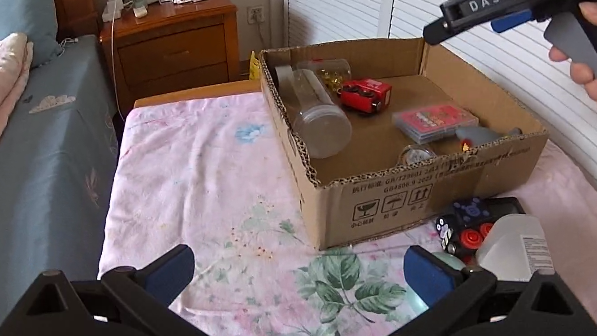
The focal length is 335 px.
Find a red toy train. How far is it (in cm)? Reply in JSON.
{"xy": [365, 95], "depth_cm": 37.1}
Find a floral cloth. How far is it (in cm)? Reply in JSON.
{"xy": [195, 182], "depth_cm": 32.7}
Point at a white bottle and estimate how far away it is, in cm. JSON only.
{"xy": [516, 245], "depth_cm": 19.5}
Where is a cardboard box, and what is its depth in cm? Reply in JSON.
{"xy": [428, 200], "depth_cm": 26.3}
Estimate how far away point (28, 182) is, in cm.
43.9
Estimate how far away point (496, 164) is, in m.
0.262
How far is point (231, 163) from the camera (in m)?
0.348
